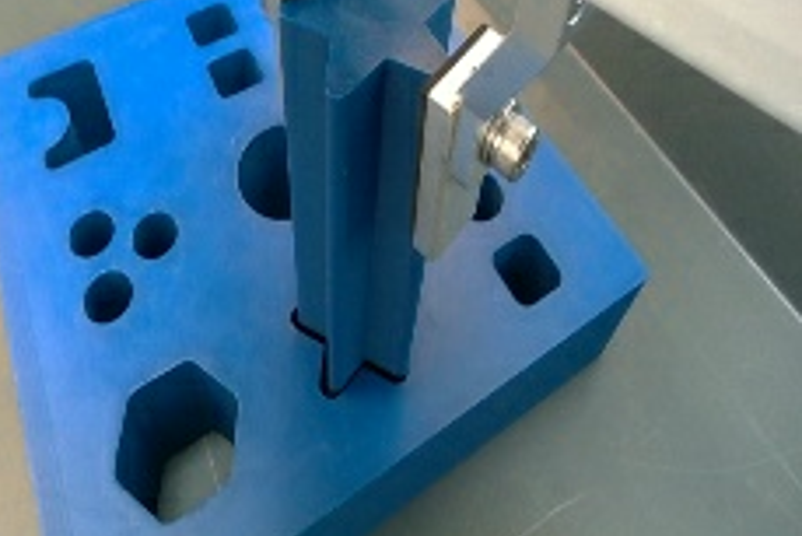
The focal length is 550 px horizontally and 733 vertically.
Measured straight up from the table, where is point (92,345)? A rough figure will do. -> ~5 centimeters
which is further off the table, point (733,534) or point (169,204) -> point (169,204)
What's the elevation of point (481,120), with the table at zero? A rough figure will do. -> ~15 centimeters
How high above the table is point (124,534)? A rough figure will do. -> ~5 centimeters
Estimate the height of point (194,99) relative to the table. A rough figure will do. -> ~5 centimeters
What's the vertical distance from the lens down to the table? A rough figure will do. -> ~23 centimeters
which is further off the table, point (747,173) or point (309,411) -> point (309,411)
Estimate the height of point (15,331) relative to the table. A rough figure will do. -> ~5 centimeters
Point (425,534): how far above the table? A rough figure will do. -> ~0 centimeters
